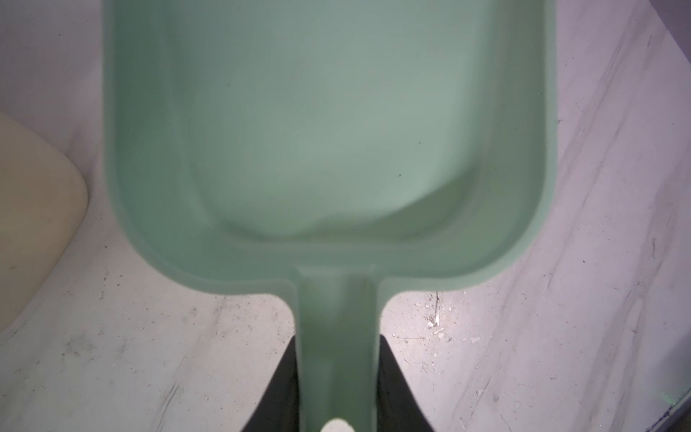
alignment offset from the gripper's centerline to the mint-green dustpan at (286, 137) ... Left 2.1 cm / up 6.8 cm.
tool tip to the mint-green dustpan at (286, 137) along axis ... 4.4 cm.
